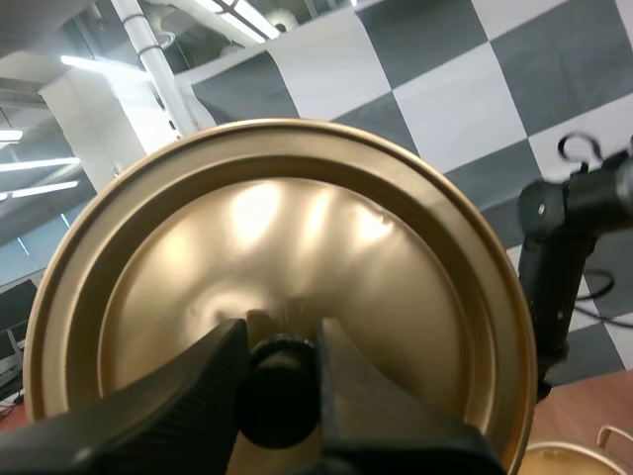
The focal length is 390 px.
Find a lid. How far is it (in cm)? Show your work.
Position in the image: (282, 225)
Opposite edges: (55, 257), (525, 306)
Size in the image = sqrt((525 - 55)^2 + (306 - 257)^2) = 473 px
True size ≈ 17.2 cm
Distance from the camera = focal length * true size / size in the image = 390 * 17.2 / 473 = 14.2 cm
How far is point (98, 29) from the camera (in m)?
3.663
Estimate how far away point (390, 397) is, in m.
0.069
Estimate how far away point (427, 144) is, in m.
0.623
